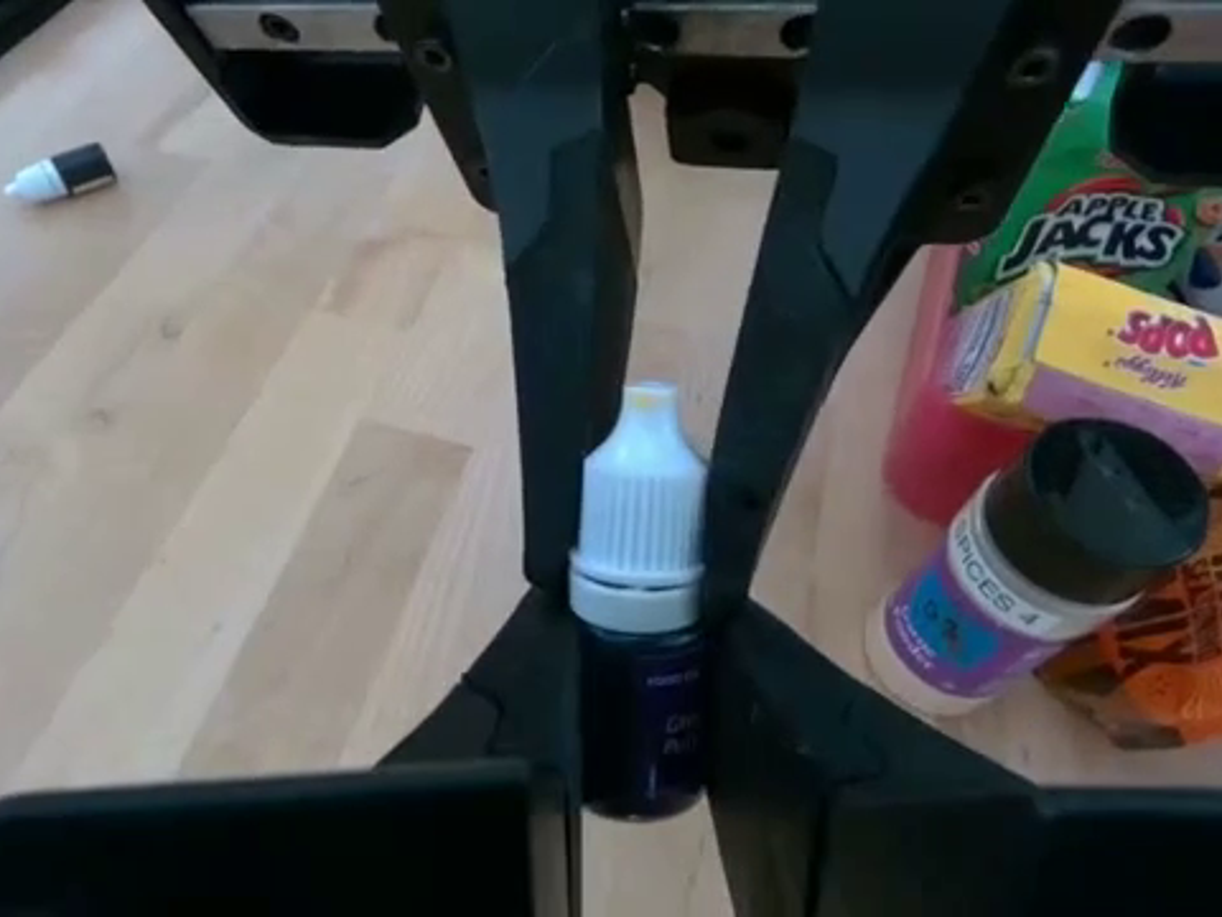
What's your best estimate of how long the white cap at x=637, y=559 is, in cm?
2.7cm.

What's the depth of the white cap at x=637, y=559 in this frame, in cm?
8.6cm.

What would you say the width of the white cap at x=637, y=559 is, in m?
0.013m.

